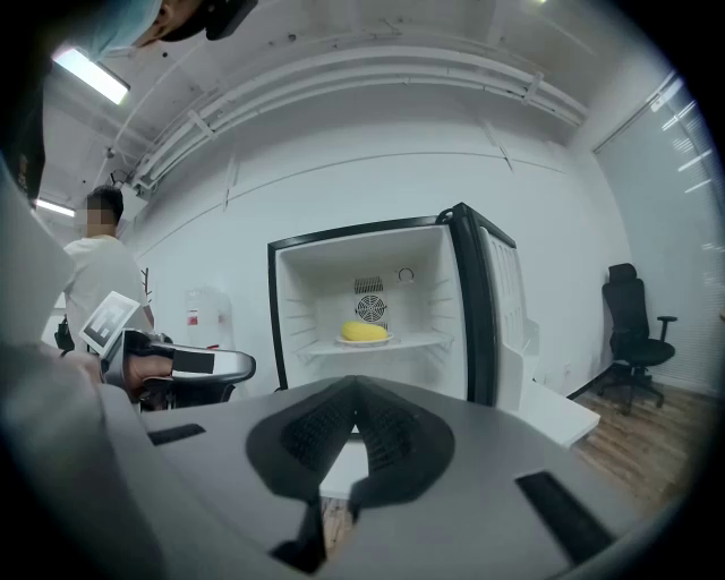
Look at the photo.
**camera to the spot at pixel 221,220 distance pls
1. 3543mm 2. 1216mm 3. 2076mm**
2. 1216mm

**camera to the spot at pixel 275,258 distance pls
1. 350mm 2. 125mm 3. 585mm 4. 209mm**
1. 350mm

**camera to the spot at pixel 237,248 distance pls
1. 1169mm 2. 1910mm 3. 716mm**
1. 1169mm

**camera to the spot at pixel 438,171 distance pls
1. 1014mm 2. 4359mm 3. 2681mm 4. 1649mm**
1. 1014mm

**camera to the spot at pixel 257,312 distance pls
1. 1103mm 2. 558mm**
1. 1103mm

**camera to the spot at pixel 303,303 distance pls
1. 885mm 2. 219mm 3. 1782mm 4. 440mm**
4. 440mm

